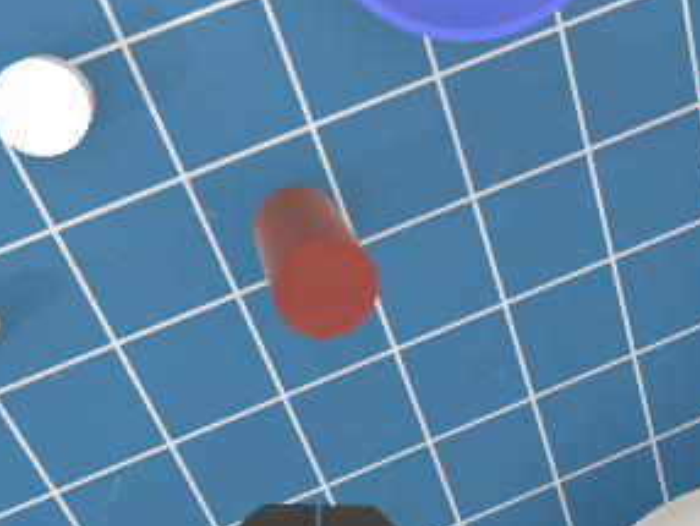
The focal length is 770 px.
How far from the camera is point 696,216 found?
0.264 m

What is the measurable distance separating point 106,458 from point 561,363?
6.25 inches

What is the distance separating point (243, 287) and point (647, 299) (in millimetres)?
142

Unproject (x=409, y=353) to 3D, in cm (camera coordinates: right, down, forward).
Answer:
(2.0, 3.1, 25.9)

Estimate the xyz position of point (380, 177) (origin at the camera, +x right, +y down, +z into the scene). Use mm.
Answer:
(9, -26, 235)

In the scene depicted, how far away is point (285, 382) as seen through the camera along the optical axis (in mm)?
253

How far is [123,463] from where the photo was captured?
251 mm

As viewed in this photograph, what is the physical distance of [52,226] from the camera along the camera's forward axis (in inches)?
8.66

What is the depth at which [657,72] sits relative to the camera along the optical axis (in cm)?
24.2

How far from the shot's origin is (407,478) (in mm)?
276

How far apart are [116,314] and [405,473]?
0.383ft

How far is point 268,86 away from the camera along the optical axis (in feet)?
0.719

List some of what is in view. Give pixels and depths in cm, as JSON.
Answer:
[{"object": "cap", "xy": [42, 106], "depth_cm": 19.6}, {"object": "cylinder", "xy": [314, 263], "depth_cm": 18.5}]

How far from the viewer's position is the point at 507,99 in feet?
0.772
